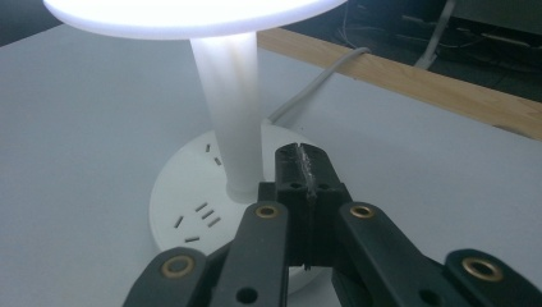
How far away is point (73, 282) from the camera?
160 millimetres

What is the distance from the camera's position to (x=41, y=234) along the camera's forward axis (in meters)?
0.179

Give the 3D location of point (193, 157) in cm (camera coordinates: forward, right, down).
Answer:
(18.3, -5.1, 0.3)

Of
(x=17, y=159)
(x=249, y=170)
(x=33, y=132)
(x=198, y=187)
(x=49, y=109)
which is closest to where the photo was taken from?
(x=249, y=170)

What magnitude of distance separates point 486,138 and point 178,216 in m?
0.249

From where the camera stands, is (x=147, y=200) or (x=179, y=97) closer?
(x=147, y=200)

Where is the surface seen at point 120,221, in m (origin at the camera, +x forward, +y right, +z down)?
(0.185, -0.100, 0.046)

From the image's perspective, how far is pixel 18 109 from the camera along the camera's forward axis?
26.4cm

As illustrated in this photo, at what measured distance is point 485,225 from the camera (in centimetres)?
17.9

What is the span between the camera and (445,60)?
160.5cm

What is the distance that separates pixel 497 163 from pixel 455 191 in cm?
5.1

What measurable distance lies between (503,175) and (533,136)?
9.9cm

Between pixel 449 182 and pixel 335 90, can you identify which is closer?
pixel 449 182

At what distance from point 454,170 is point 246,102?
0.183 m

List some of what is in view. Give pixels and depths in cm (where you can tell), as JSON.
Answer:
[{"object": "grey cord", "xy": [332, 63]}, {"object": "white stem", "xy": [233, 109], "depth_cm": 11.0}]

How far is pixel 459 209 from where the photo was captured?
0.617 ft

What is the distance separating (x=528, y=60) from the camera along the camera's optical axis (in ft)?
5.242

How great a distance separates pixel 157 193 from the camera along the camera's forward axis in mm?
165
